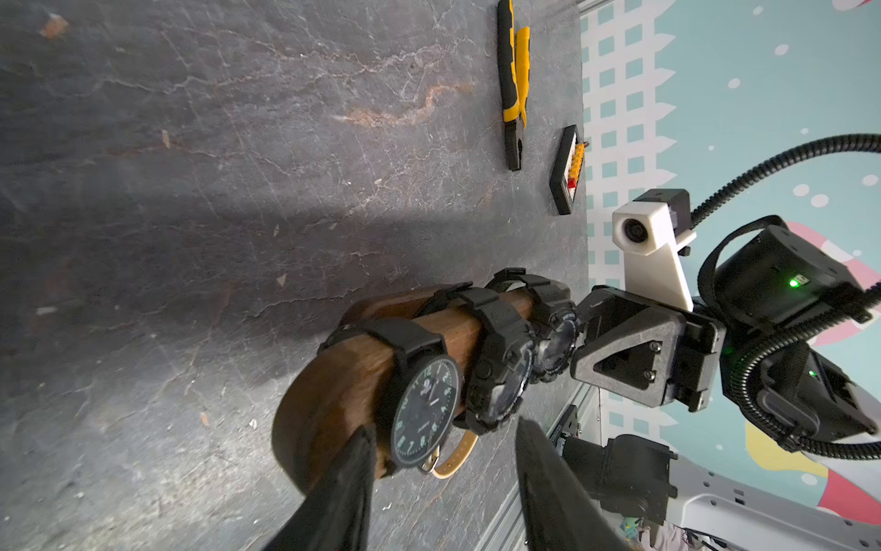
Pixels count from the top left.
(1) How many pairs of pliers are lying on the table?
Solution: There is one pair of pliers on the table.
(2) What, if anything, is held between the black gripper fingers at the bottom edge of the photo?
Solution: Nothing is held between the gripper fingers.
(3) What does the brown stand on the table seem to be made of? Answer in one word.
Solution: Wood
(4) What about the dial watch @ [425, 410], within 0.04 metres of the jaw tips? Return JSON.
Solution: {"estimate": true}
